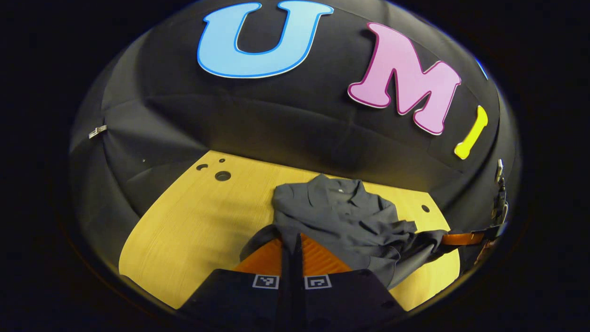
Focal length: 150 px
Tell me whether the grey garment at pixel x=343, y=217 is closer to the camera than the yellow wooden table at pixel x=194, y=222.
no
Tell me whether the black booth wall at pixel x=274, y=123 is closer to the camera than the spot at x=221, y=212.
no
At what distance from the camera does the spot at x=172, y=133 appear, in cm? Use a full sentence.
The distance from the camera to the spot at x=172, y=133 is 43.9 cm.
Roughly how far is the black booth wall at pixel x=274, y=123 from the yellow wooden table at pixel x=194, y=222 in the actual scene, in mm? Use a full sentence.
Measured in 3D, the distance from the black booth wall at pixel x=274, y=123 to the yellow wooden table at pixel x=194, y=222 is 363 mm.
